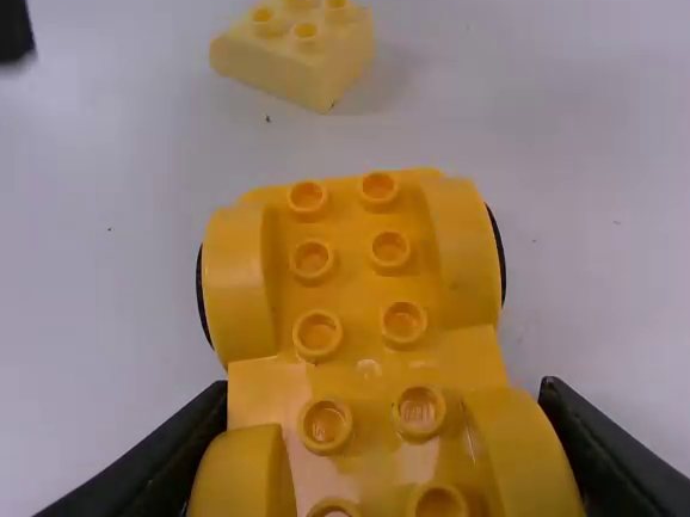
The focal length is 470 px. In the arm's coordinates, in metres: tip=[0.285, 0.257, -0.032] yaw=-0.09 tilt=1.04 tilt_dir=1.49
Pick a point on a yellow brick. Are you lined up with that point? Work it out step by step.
Yellow brick: pixel (291, 49)
Spot straight below the gripper: (386, 407)
Error right in the image ≈ -0.028 m
Error up in the image ≈ 0.104 m
Image right, in the arm's axes = (cos(yaw), sin(yaw)) = (cos(-0.09), sin(-0.09)) = (0.996, -0.090)
Image up, in the arm's axes = (-sin(yaw), cos(yaw)) = (0.090, 0.996)
Move = error right * image right + error up * image up = -0.028 * (0.996, -0.090) + 0.104 * (0.090, 0.996) = (-0.019, 0.106) m
New position = tip + move = (0.285, 0.257) + (-0.019, 0.106) = (0.266, 0.363) m
Length of the move = sqrt((-0.019)^2 + 0.106^2) = 0.108 m
Lined up (within 0.02 m)? 0.108 >= 0.02, so no
